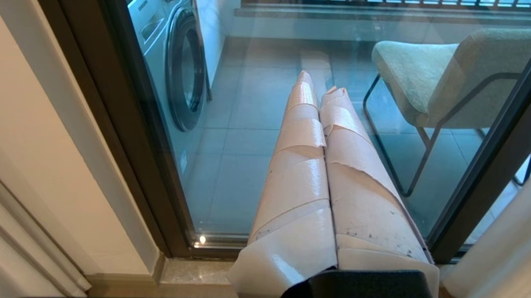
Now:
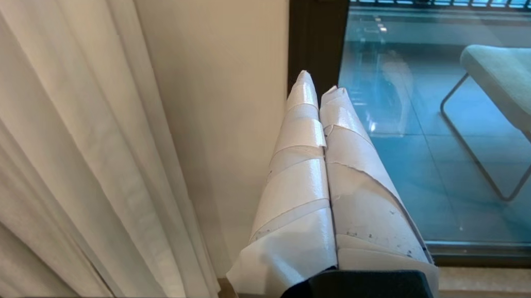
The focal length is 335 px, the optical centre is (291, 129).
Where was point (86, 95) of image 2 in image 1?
out of view
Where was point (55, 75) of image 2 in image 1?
out of view
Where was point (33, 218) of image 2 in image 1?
out of view
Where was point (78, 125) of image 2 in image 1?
out of view
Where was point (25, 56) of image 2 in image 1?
out of view
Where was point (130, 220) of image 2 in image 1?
out of view
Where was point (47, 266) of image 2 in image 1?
out of view
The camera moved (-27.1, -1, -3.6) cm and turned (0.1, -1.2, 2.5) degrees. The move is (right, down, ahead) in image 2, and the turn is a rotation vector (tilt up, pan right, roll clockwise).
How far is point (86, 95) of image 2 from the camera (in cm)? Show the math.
In image 1: out of view, so can't triangulate
Estimated depth ≈ 38.3 cm
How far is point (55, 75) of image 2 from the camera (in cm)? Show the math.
In image 1: out of view, so can't triangulate
Estimated depth ≈ 35.1 cm
